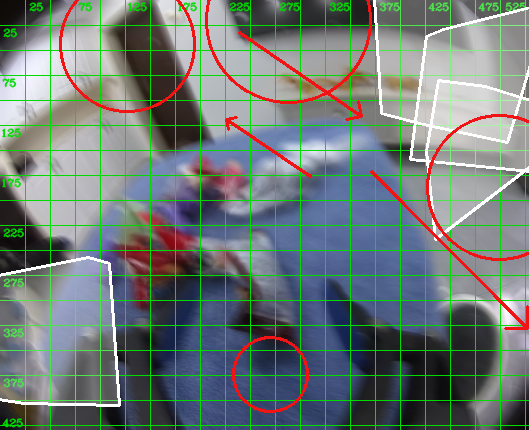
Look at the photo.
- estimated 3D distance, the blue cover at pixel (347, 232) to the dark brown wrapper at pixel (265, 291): 0.094 m
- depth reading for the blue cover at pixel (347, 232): 0.169 m
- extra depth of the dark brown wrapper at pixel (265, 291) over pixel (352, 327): 0.054 m
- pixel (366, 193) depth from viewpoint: 0.194 m
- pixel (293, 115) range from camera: 0.906 m
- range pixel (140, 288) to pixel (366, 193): 0.254 m
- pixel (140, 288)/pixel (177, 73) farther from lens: pixel (177, 73)
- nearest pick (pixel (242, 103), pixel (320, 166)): pixel (320, 166)
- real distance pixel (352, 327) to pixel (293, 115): 1.051 m
